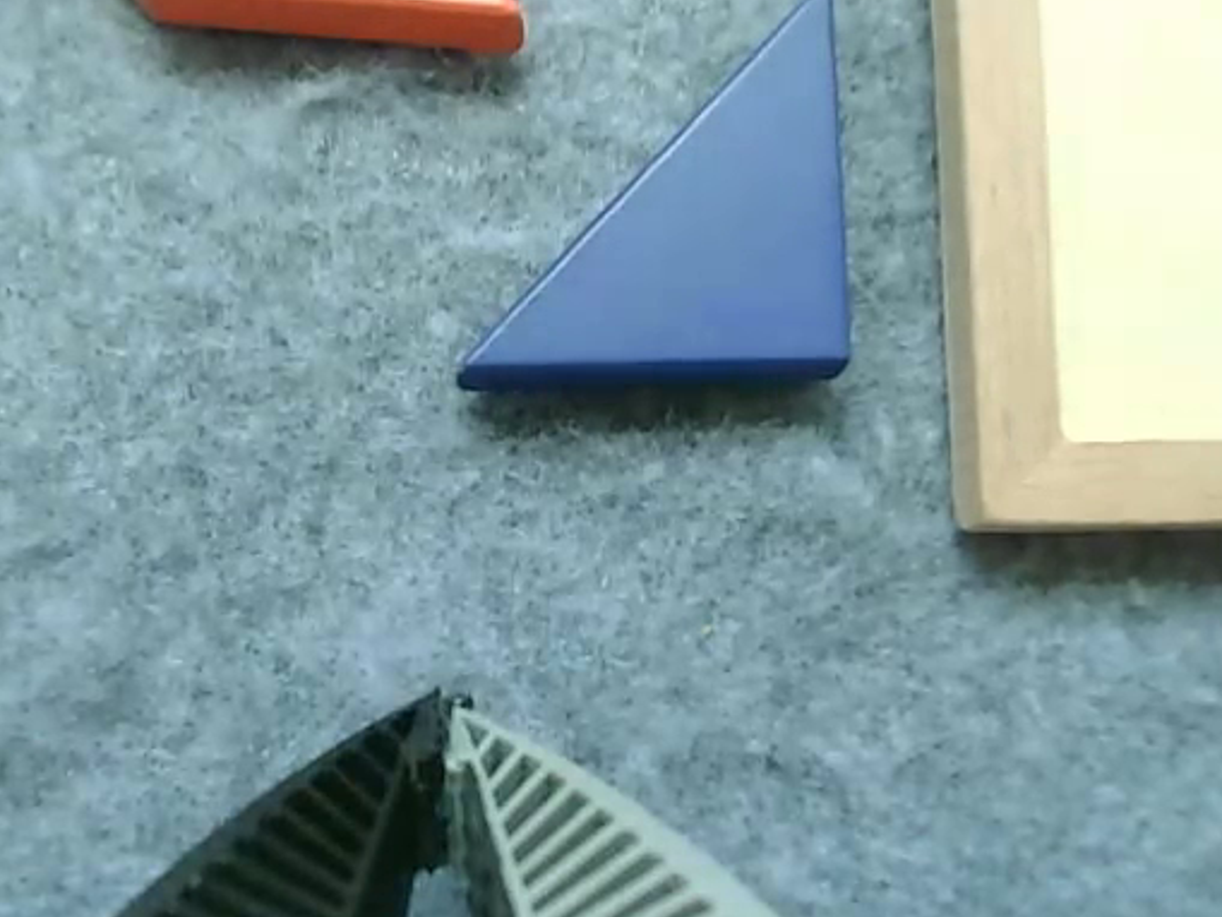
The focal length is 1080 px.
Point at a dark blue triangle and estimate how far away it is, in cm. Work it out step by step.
Pixel: (702, 248)
Edge pixels: (636, 178), (838, 370)
Size in the image = sqrt((838 - 636)**2 + (370 - 178)**2) = 279 px
Real size ~ 3.3 cm
Distance = focal length * real size / size in the image = 1080 * 3.3 / 279 = 12.8 cm
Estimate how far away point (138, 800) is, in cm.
13.6
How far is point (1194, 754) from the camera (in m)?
0.130
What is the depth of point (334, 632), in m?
0.137
